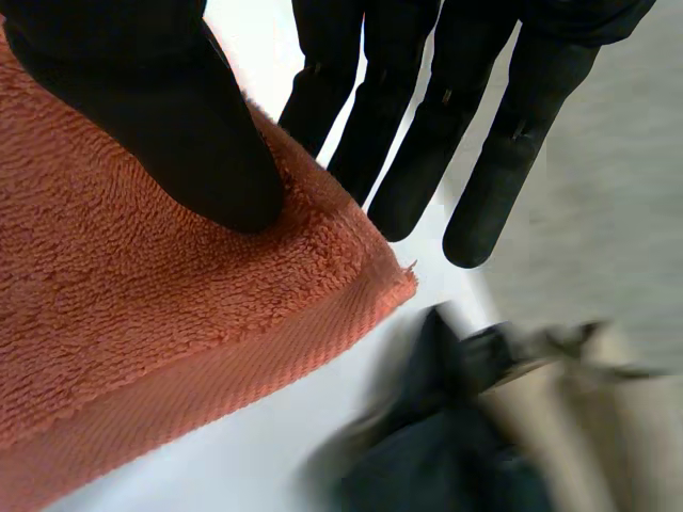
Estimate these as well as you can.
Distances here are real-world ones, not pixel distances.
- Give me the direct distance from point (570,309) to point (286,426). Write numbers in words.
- four hundred seventy-five millimetres
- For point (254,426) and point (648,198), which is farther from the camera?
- point (648,198)
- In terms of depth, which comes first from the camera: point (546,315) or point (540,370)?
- point (540,370)
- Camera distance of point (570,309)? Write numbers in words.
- five hundred fifty-six millimetres
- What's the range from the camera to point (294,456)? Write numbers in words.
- two hundred nineteen millimetres
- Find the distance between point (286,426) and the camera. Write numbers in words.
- two hundred twenty-two millimetres
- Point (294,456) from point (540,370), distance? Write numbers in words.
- one hundred thirty-two millimetres
